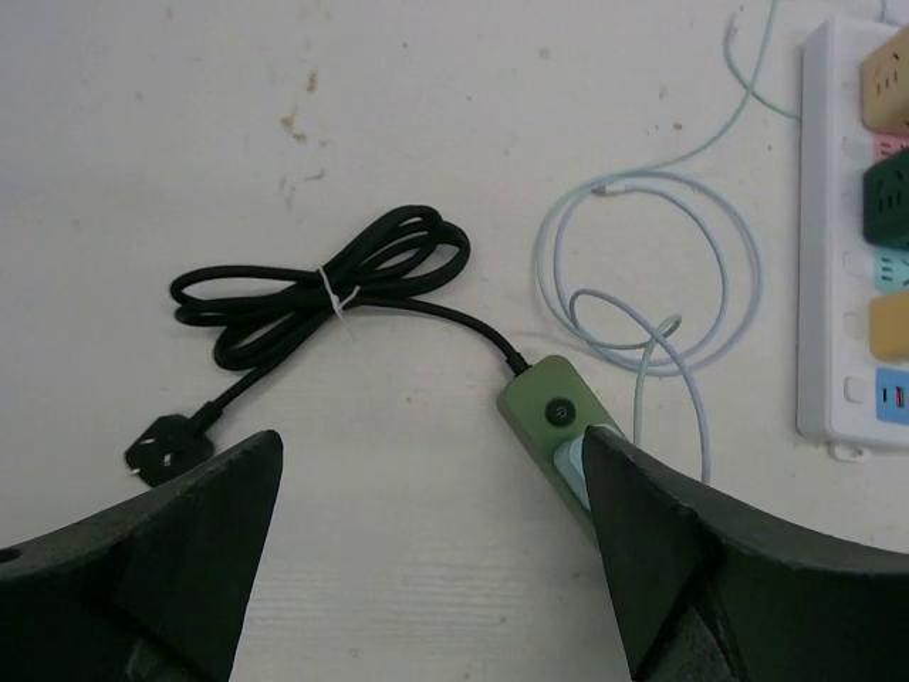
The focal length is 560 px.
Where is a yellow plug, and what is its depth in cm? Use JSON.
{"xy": [888, 311], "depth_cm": 33.7}
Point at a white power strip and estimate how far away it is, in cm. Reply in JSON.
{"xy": [847, 391], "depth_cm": 34.3}
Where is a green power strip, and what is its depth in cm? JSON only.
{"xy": [547, 404], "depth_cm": 31.7}
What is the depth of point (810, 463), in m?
0.364
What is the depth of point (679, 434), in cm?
35.4
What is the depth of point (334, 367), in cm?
32.9
